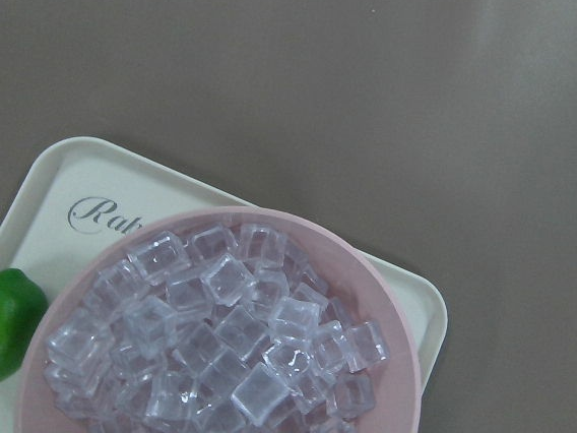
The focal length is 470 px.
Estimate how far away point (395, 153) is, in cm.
35.9
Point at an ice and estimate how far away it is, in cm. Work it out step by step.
Position in the image: (262, 391)
Opposite edges: (243, 380), (274, 407)
Size in pixels = √((274 - 243)² + (407 - 380)²) = 41 px
Physical size ≈ 2.2 cm
Depth = focal length × physical size / size in pixels = 470 × 2.2 / 41 = 25.2 cm
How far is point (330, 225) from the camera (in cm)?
34.7
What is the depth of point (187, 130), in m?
0.332
